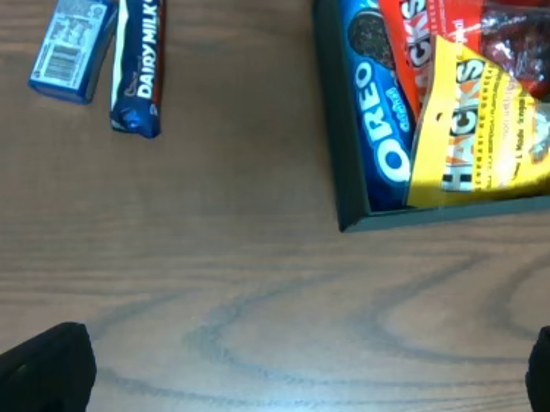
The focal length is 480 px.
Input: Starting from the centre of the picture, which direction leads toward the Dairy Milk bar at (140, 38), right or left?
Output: left
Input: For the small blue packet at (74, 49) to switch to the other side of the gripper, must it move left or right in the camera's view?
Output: right
